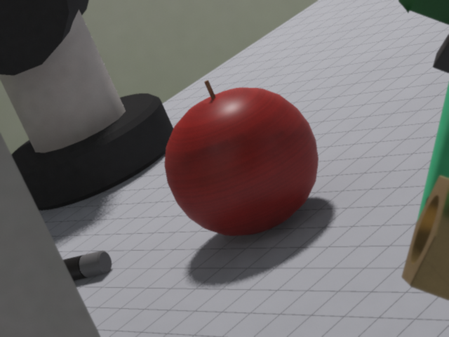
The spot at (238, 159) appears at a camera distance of seventy centimetres.
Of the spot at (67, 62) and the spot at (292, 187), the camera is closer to the spot at (292, 187).
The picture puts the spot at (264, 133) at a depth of seventy centimetres.
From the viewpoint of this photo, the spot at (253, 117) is seventy centimetres away.
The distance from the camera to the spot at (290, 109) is seventy-two centimetres.
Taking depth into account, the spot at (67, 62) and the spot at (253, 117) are twenty-eight centimetres apart.
